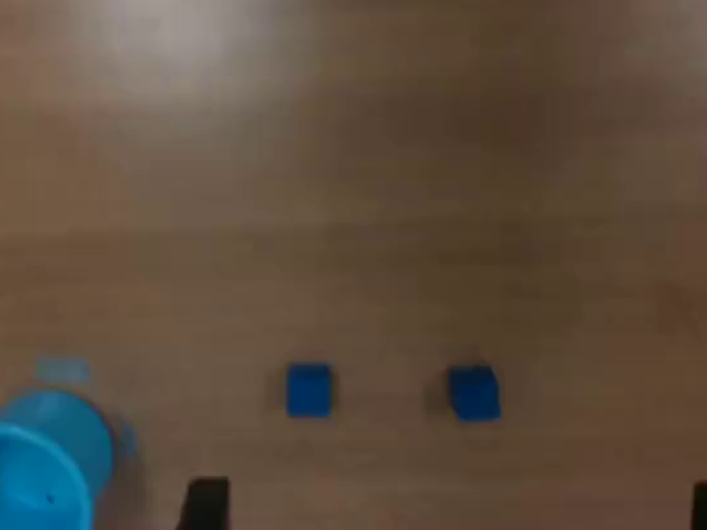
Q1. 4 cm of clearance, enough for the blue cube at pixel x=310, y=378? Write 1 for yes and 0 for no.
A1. 1

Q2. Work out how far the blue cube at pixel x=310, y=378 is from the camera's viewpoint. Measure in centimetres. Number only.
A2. 47.5

